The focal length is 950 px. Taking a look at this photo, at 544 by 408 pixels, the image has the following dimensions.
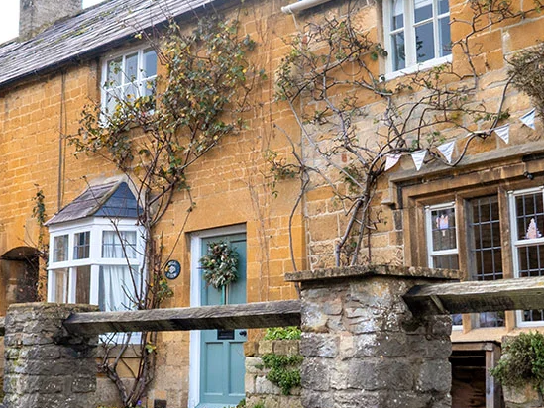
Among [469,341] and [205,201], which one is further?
[205,201]

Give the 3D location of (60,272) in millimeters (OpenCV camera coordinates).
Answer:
(-3122, 1016, 13955)

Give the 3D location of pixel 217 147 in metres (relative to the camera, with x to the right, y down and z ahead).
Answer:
(-0.71, -0.74, 12.32)

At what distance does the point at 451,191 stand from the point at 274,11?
11.8 feet

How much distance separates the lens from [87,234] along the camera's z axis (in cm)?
1348

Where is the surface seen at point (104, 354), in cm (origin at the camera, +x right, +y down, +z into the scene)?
(-231, 206, 1304)

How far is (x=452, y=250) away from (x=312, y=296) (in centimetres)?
515

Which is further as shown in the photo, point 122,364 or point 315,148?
point 122,364

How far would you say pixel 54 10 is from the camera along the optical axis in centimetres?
2062

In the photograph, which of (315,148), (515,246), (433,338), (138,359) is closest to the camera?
(433,338)

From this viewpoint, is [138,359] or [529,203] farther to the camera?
[138,359]

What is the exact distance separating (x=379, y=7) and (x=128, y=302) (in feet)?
17.7

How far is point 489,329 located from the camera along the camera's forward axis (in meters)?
9.39

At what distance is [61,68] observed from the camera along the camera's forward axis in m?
15.0

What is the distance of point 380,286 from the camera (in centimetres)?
463

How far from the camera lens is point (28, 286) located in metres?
16.0

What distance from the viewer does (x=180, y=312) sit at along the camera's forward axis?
6054 millimetres

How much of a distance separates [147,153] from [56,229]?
192cm

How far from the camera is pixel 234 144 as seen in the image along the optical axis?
1212cm

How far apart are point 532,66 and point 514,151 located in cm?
82

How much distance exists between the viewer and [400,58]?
1060 centimetres

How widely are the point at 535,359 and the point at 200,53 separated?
21.1ft

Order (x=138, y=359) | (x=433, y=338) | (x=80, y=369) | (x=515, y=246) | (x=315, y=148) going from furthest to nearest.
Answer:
(x=138, y=359) > (x=315, y=148) > (x=515, y=246) > (x=80, y=369) > (x=433, y=338)
